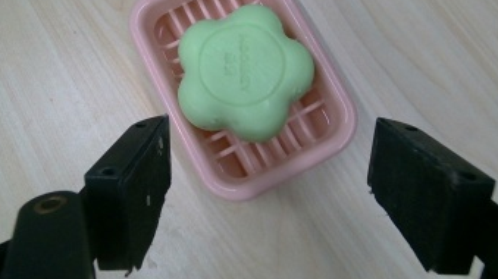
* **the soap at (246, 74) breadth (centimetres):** 6.0
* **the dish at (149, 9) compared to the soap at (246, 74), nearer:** soap
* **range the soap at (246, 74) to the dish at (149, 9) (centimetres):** 7.1
